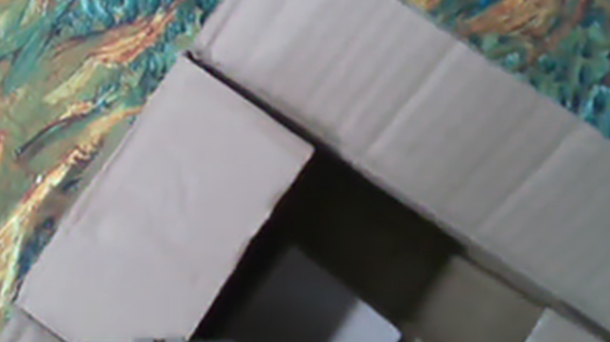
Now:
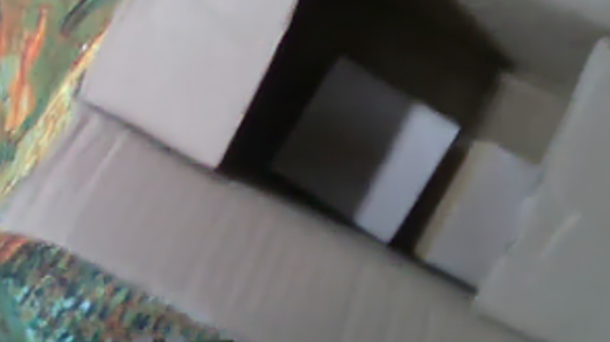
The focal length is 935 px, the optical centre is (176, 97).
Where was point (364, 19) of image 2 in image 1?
[324, 186]
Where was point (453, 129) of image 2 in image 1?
[394, 334]
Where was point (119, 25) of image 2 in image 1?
[66, 236]
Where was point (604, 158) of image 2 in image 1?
out of view
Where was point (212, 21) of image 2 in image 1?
[161, 246]
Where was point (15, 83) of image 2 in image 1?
out of view
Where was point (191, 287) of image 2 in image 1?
out of view
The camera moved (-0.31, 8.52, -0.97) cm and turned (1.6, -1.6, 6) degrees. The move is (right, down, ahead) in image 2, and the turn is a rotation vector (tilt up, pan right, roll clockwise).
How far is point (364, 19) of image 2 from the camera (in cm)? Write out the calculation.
In image 1: (324, 186)
Lens distortion: small
Without the rotation = (324, 186) rotated by (-1.6, 1.6, -6) degrees = (361, 195)
Disparity in y = 195 - 19 = 176 px
Pixels from centre = 195 - 97 = 98 px
Depth = (focal length * move down - pixels from centre * move ahead) / disparity = (935 * 8.52 - 98 * (-0.97)) / 176 = (7966.2 - (-95.06)) / 176 = 8061.26 / 176 = 45.8 cm
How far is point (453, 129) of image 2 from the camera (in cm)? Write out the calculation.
In image 1: (394, 334)
Lens distortion: small
Without the rotation = (394, 334) rotated by (-1.6, 1.6, -6) degrees = (449, 338)
Disparity in y = 338 - 129 = 209 px
Pixels from centre = 338 - 97 = 241 px
Depth = (focal length * move down - pixels from centre * move ahead) / disparity = (935 * 8.52 - 241 * (-0.97)) / 209 = (7966.2 - (-233.77)) / 209 = 8199.97 / 209 = 39.2 cm
